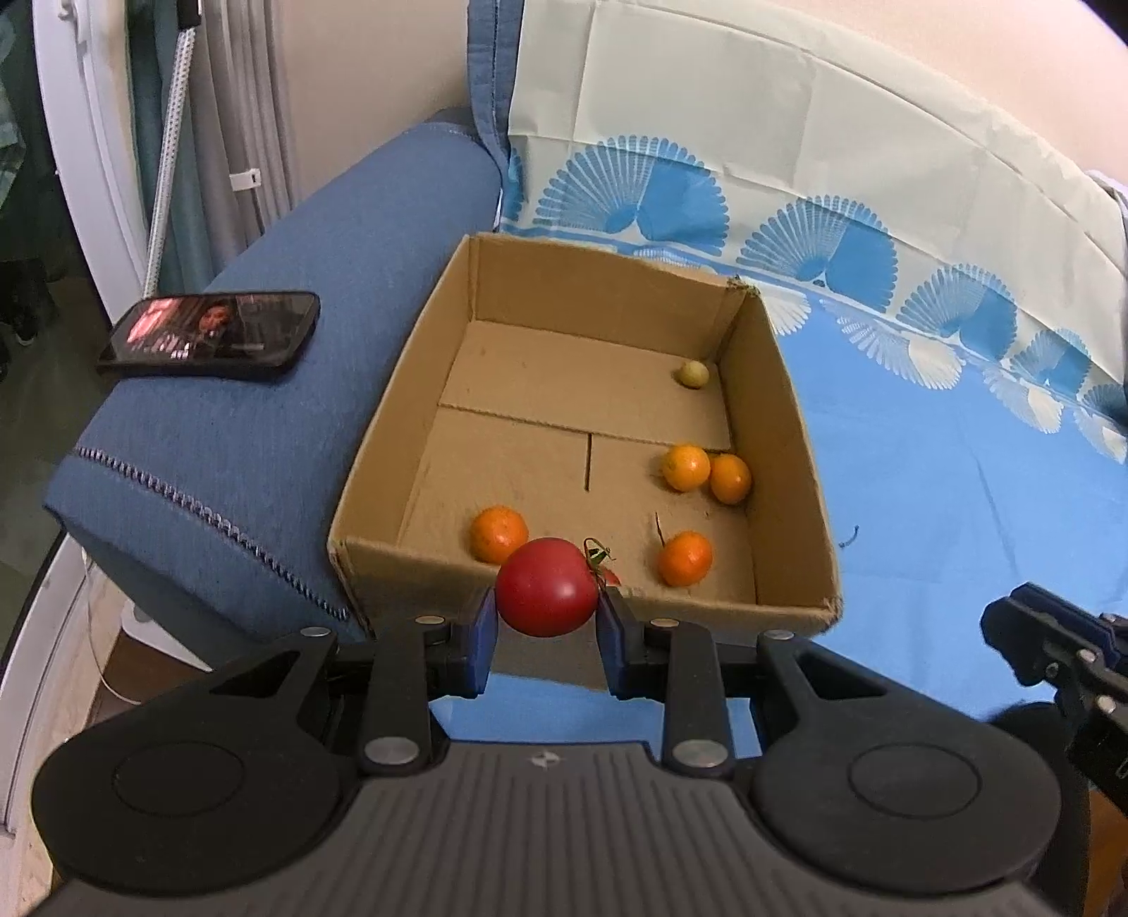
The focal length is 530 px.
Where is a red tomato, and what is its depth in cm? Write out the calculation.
Pixel: (546, 587)
Edge pixels: (495, 587), (597, 587)
Apparent span = 597 − 495 = 102 px
Physical span ≈ 2.8 cm
Depth = focal length × physical span ÷ apparent span = 530 × 2.8 ÷ 102 = 14.5 cm
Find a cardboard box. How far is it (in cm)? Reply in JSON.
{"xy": [534, 393], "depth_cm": 47.4}
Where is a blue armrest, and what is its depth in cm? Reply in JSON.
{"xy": [201, 492], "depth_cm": 23.0}
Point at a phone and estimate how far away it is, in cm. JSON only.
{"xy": [237, 336], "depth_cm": 27.6}
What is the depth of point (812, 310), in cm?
67.0
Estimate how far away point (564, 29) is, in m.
0.508
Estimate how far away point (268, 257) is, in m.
0.357
